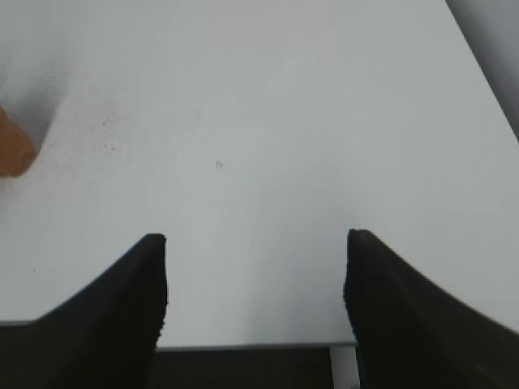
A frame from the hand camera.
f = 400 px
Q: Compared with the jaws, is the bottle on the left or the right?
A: left
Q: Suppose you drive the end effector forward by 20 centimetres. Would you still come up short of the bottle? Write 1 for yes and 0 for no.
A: 1
